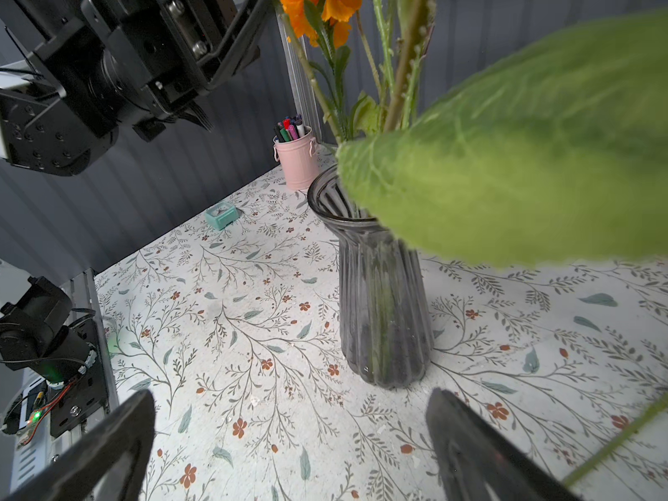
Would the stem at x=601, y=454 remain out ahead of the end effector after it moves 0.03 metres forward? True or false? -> True
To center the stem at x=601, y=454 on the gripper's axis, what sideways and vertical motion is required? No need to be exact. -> 25 centimetres right; 15 centimetres down
